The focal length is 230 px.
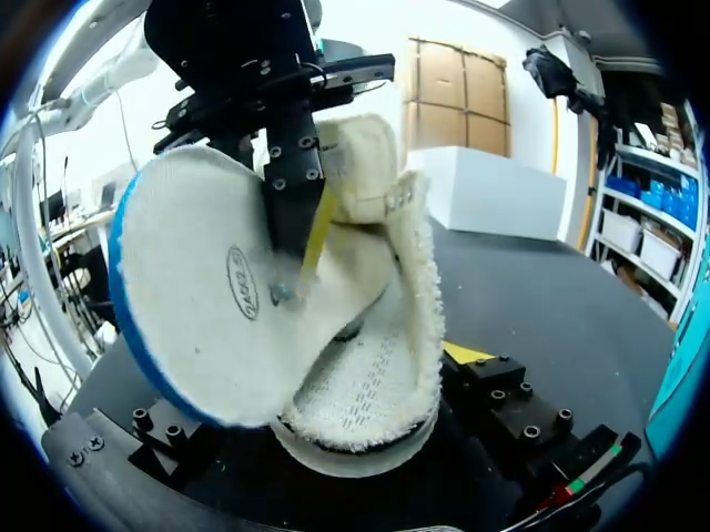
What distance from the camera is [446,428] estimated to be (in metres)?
0.076

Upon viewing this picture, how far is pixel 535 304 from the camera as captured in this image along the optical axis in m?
0.173

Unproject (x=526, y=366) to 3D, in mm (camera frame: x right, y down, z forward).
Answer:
(110, 66, 110)

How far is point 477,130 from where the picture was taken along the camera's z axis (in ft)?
4.100

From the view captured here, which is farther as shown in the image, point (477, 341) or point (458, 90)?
point (458, 90)

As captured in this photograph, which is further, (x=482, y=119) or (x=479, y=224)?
(x=482, y=119)

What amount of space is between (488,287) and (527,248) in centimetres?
19.7

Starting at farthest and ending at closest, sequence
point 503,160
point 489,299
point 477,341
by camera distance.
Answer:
point 503,160, point 489,299, point 477,341

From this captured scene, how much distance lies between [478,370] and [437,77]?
1.716 meters

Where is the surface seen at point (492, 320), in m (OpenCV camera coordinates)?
(0.106, 0.045, 0.157)

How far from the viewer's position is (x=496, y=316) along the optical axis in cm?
16.1

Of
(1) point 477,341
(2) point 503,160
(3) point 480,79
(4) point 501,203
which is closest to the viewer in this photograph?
(1) point 477,341

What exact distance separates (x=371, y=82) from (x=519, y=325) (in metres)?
0.194

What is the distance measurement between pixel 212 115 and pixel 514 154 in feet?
6.102

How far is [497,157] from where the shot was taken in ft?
1.040

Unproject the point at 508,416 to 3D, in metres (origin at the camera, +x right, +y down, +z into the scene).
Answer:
(0.046, 0.046, 0.048)

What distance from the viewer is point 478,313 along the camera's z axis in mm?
167

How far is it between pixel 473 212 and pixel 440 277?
0.213 metres

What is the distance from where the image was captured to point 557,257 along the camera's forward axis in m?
0.287

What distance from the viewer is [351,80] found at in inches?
3.49

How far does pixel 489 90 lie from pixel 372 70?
5.944ft

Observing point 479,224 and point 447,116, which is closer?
point 479,224

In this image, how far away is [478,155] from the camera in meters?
0.319
